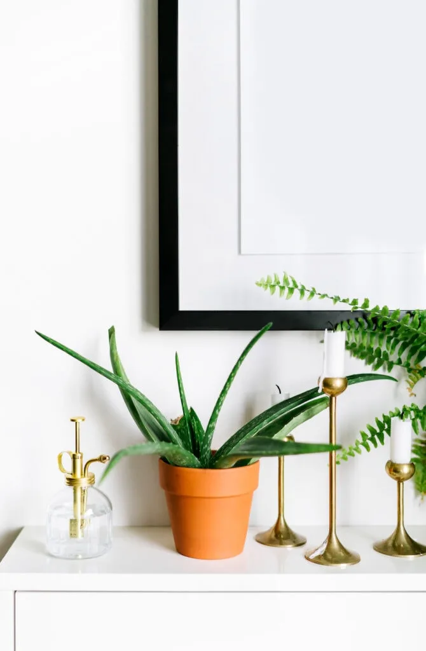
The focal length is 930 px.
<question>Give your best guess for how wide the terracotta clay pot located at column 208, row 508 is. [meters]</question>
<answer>0.103 m</answer>
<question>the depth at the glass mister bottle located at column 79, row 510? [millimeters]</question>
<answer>1097 mm</answer>
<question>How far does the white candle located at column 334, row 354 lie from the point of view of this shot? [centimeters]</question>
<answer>107.6 cm</answer>
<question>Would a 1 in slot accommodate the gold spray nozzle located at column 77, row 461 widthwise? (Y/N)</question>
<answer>N</answer>
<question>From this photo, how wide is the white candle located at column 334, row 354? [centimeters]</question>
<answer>2.4 cm</answer>
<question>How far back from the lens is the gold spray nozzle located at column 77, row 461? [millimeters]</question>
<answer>1100 mm</answer>
